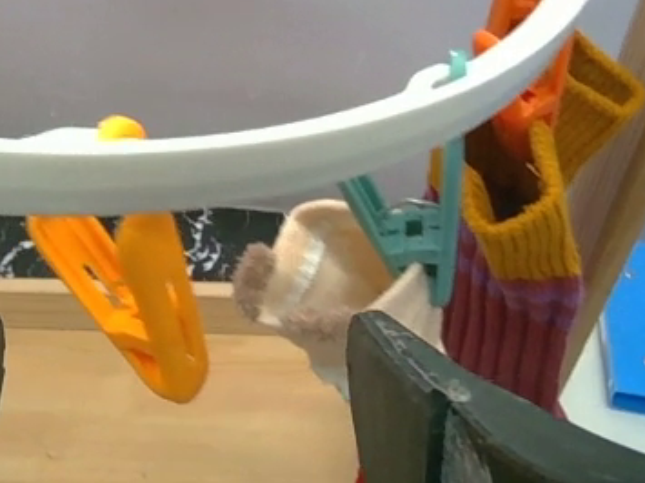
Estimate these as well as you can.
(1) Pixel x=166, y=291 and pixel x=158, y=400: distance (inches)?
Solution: It's about 18.2 in.
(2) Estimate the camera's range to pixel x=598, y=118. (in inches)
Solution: About 11.4 in.
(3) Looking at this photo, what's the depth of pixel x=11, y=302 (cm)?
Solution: About 62.0 cm.
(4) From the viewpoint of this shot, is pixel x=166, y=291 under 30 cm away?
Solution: Yes
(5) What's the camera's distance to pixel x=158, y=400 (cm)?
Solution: Looks like 59.8 cm.
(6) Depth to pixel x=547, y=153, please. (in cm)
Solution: Roughly 25.4 cm.
